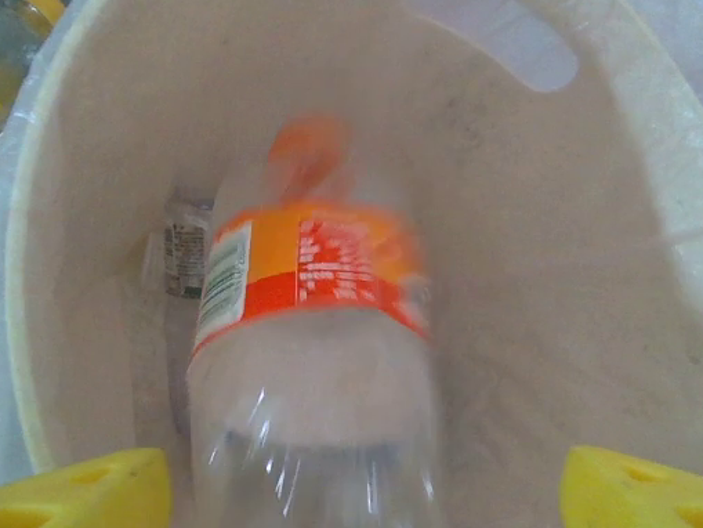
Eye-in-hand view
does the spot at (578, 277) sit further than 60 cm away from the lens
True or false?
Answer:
false
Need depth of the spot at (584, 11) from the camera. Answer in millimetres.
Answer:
Close to 211 mm.
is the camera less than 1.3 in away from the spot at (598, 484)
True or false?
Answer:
false
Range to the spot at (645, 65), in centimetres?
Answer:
I'd estimate 21.4 cm.
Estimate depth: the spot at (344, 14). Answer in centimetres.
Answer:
Roughly 20.9 cm from the viewpoint.
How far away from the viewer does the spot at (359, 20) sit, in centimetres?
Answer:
Estimated at 21.5 cm.
